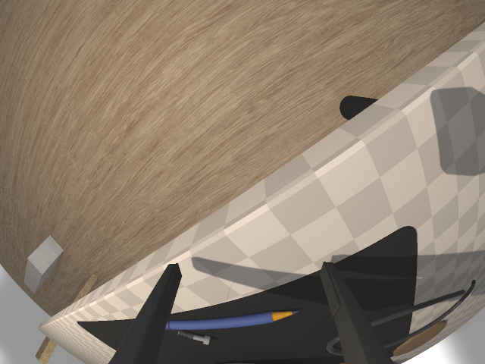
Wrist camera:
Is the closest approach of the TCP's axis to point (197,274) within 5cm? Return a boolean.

true

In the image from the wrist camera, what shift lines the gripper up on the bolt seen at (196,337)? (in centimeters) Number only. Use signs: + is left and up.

+4.0, -9.0

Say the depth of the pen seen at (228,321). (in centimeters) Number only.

11.6

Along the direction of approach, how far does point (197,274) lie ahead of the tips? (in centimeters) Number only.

0.7

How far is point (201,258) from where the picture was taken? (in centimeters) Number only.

10.0

